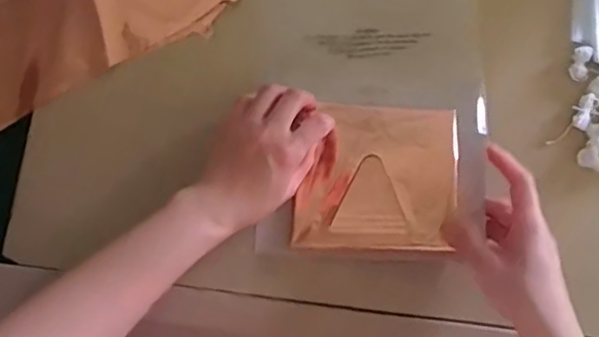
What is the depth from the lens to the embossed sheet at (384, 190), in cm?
52.0
